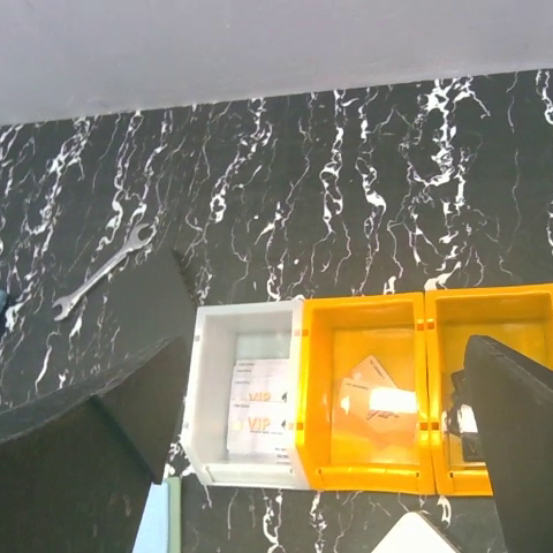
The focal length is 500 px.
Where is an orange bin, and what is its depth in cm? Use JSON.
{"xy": [354, 327], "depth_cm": 54.7}
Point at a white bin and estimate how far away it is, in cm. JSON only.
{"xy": [251, 331], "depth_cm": 59.4}
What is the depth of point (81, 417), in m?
0.086
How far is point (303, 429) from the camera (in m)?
0.455
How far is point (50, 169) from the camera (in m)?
0.806
